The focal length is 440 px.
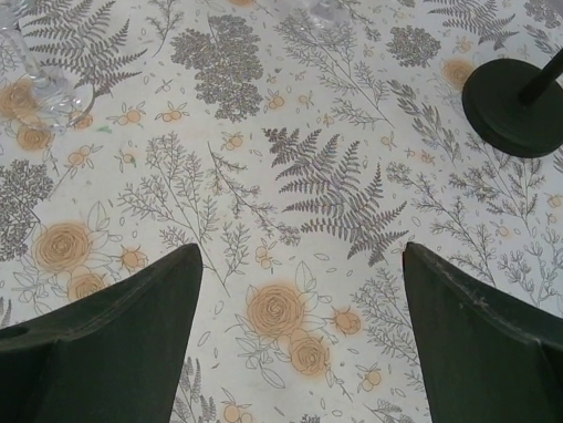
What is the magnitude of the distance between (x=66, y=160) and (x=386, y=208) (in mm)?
276

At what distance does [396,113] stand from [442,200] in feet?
0.324

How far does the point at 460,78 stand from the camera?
0.446m

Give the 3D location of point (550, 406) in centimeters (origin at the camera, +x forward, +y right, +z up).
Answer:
(5.9, 3.8, -2.8)

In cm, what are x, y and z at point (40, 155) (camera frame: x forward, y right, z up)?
(37.2, -20.2, 4.7)

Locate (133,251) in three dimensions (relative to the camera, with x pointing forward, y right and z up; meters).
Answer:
(0.348, -0.116, -0.031)

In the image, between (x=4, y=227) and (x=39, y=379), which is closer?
(x=39, y=379)

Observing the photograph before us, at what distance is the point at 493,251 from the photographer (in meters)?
0.373

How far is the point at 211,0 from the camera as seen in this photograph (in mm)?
456

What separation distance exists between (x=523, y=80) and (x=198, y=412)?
43.2 centimetres

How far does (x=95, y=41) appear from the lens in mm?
422

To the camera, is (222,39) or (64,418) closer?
(64,418)

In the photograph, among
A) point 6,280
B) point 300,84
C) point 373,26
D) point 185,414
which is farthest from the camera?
point 373,26

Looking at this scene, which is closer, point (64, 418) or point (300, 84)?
point (64, 418)

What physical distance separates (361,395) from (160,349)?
0.248m

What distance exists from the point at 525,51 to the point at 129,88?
1.404 feet

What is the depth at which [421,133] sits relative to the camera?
16.30 inches

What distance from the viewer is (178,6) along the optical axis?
0.449 meters

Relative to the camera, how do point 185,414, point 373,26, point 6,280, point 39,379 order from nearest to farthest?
point 39,379, point 185,414, point 6,280, point 373,26

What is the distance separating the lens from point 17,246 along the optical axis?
1.123 ft

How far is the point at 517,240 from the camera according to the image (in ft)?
1.244

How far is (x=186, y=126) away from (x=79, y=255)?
140 millimetres

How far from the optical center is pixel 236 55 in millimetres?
430
